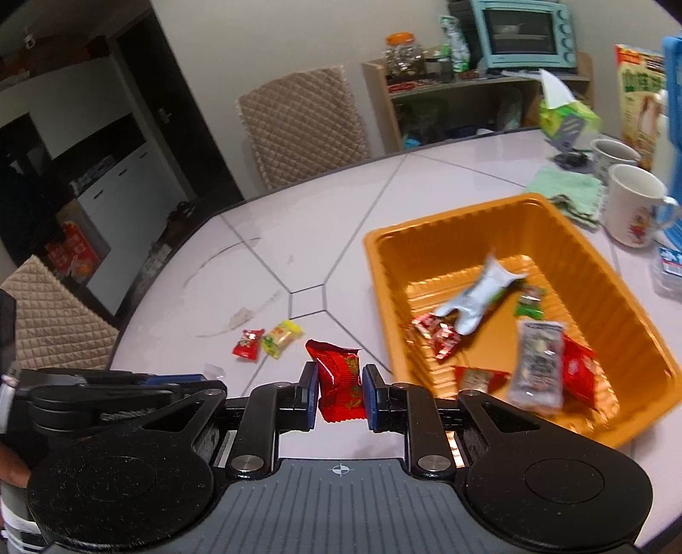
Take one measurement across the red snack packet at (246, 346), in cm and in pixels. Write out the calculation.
Real size ≈ 3.4 cm
Opposite edges: (243, 358), (251, 329)
Size in the image = √((251 - 243)² + (358 - 329)²) = 30 px
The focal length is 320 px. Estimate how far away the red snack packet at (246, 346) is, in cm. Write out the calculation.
Depth = focal length · real size / size in the image = 320 · 3.4 / 30 = 36.3 cm
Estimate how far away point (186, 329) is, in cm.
42.5
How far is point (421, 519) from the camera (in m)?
0.04
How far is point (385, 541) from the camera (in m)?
0.04
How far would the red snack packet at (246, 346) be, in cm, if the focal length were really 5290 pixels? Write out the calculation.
Depth = focal length · real size / size in the image = 5290 · 3.4 / 30 = 599.5 cm
